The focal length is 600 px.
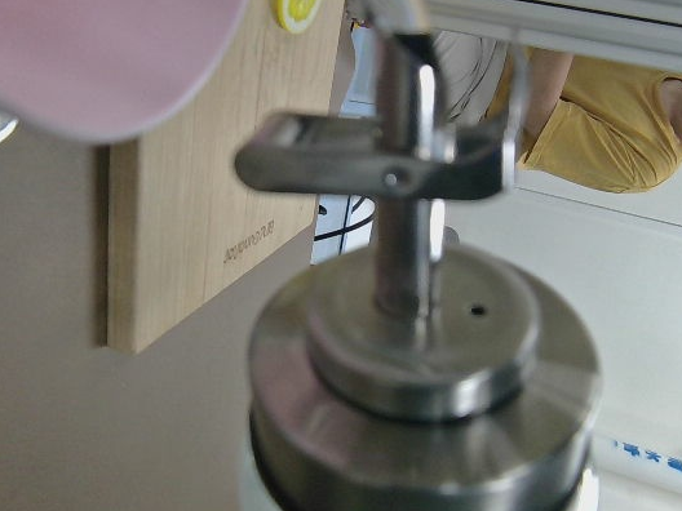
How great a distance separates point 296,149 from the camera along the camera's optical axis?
13.8 centimetres

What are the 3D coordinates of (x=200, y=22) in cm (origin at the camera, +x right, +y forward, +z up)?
(-2.3, 9.9, 3.9)

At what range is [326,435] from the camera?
14.2 centimetres

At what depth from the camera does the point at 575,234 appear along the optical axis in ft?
7.676

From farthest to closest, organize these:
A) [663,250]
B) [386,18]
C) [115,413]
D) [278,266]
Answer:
[663,250] > [278,266] > [115,413] > [386,18]

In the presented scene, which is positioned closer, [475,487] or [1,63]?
[1,63]

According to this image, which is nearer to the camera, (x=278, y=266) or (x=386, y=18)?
(x=386, y=18)

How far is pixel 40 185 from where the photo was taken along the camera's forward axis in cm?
23.2

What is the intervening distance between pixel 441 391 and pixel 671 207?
7.874ft

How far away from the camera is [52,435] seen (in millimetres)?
283

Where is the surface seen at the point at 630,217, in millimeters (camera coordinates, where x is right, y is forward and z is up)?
(1105, 2257, 145)

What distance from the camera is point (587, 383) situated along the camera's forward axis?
0.148 m

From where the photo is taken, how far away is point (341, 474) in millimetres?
136

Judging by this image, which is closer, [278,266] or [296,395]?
[296,395]

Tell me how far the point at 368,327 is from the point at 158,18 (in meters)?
0.088

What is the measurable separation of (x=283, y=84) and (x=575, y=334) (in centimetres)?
27.1

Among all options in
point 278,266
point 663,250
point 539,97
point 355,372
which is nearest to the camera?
point 355,372

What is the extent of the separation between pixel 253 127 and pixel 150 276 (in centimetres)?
11.3

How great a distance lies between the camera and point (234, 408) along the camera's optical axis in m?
0.502

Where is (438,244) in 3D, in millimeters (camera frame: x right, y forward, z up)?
(24, 148, 3)

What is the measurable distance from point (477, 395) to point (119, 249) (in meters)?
0.199

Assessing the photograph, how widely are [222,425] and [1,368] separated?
26.9 centimetres

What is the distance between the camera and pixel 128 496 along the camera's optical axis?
1.216 ft
